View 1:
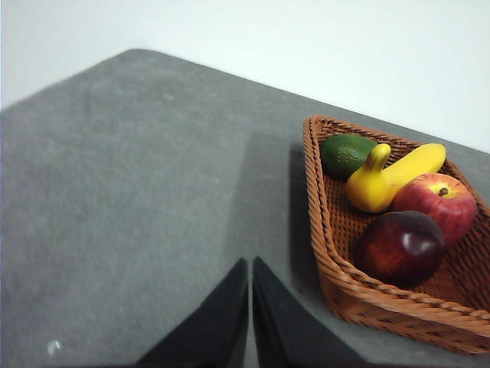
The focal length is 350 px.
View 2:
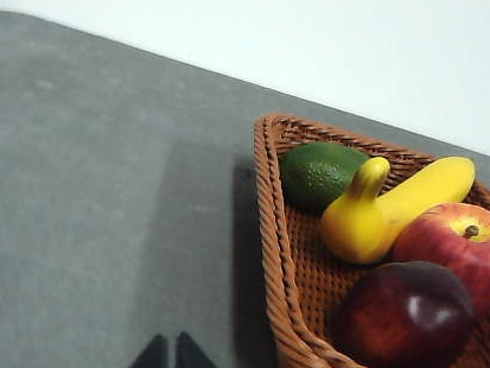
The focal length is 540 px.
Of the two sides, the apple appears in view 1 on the right.
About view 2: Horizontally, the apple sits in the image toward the right.
